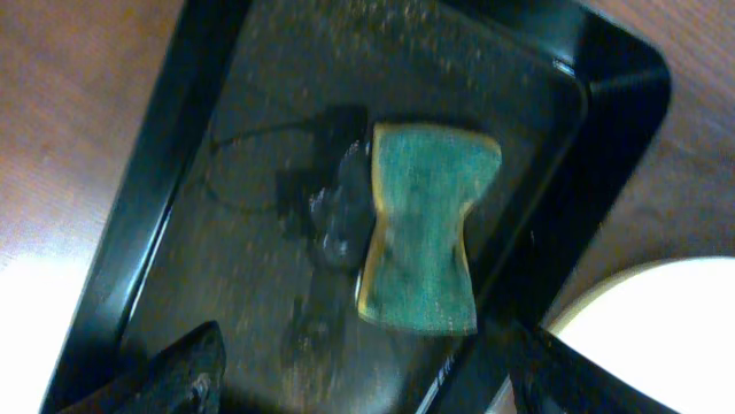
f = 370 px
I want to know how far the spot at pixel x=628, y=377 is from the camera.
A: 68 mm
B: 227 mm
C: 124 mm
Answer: B: 227 mm
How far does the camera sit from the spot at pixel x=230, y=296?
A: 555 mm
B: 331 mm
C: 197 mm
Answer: C: 197 mm
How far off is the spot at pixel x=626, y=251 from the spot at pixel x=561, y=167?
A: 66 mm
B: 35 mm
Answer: A: 66 mm
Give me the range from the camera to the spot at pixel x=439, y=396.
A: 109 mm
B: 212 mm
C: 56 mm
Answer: B: 212 mm
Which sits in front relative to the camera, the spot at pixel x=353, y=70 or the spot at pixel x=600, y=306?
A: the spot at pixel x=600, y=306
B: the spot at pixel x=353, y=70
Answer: B: the spot at pixel x=353, y=70
